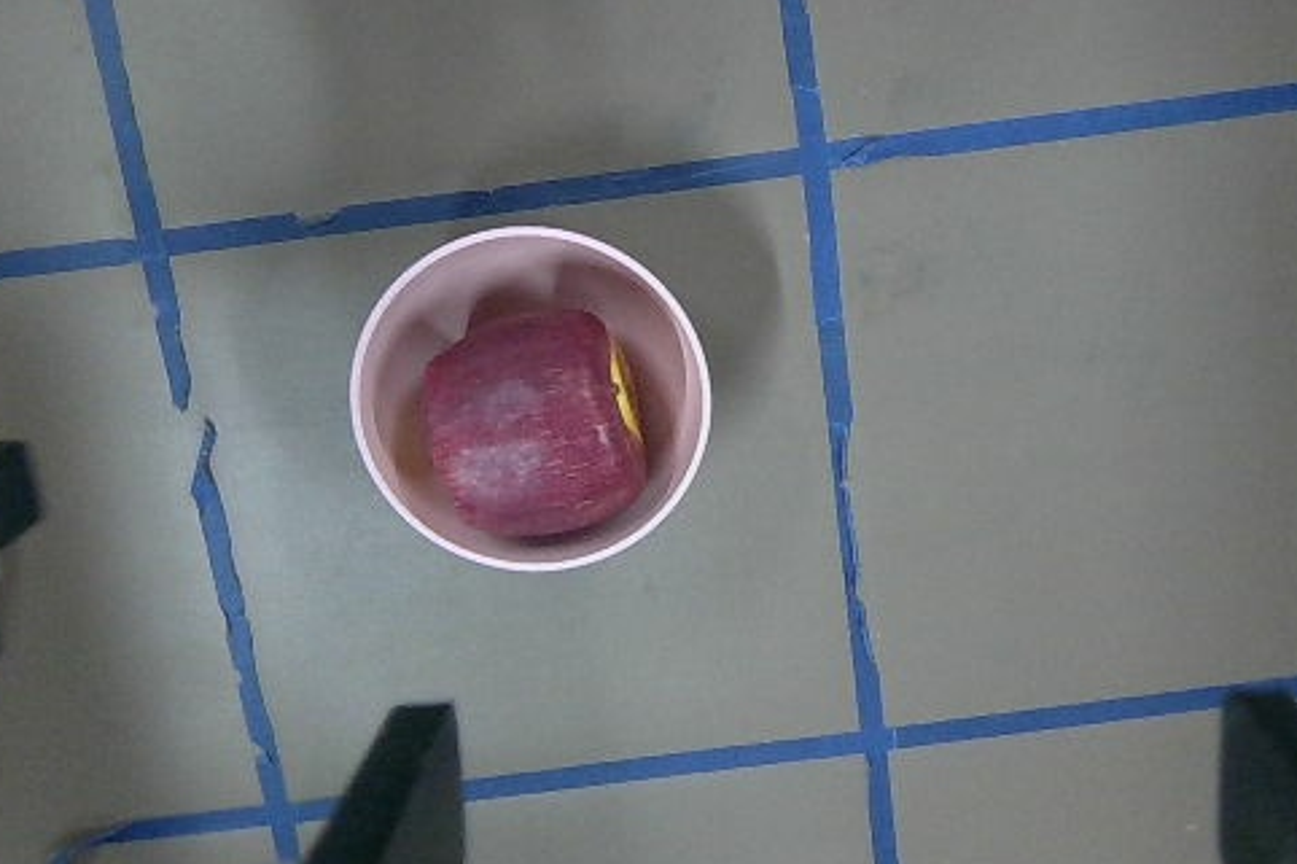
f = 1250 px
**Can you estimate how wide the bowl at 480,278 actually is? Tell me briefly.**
Measured across, the bowl at 480,278 comes to 11.9 cm.

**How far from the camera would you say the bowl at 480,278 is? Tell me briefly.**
The bowl at 480,278 appears at a camera distance of 45.7 cm.

